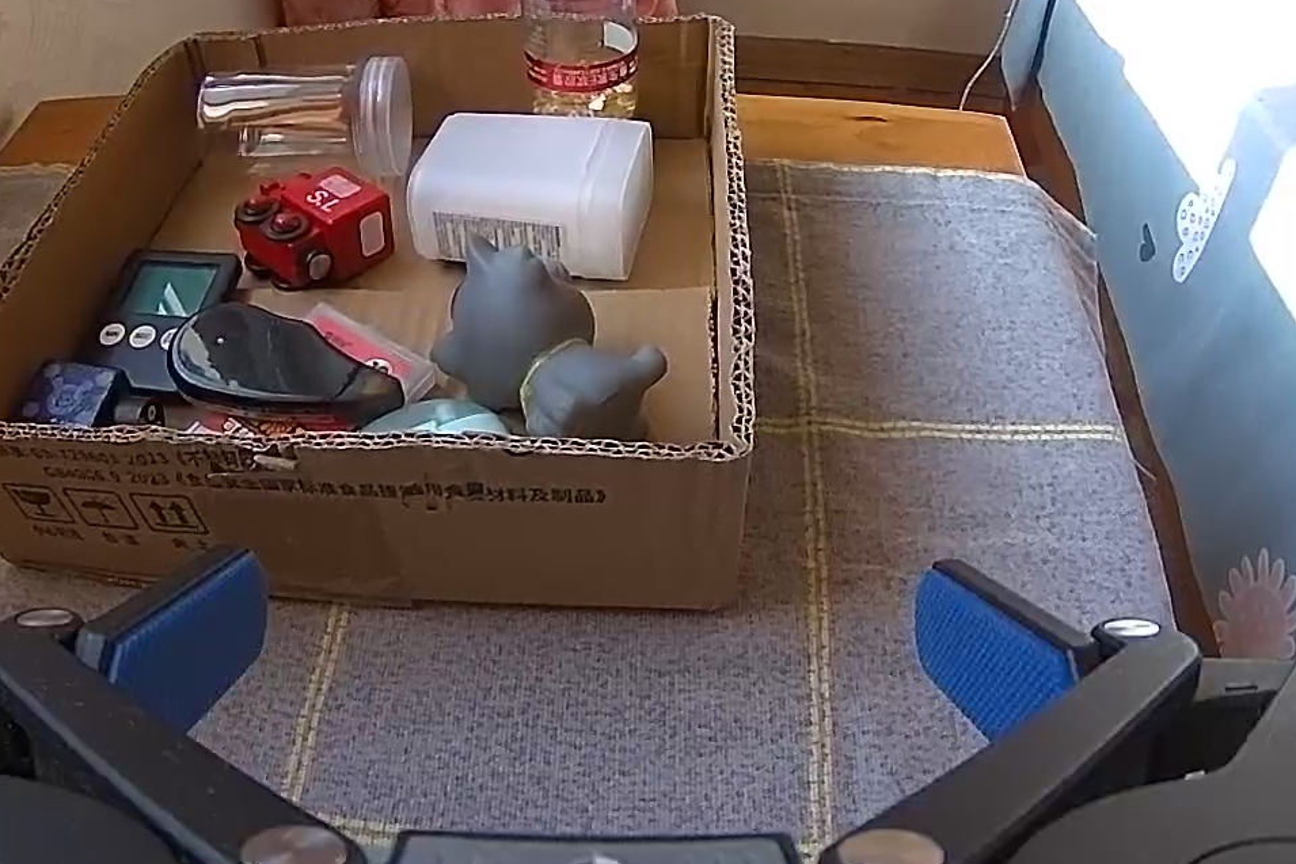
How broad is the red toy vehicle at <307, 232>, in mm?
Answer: 61
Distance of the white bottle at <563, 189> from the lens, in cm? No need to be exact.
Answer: 36
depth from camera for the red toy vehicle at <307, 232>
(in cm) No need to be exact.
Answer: 37
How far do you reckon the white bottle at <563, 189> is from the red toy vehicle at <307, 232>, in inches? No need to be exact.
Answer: 4
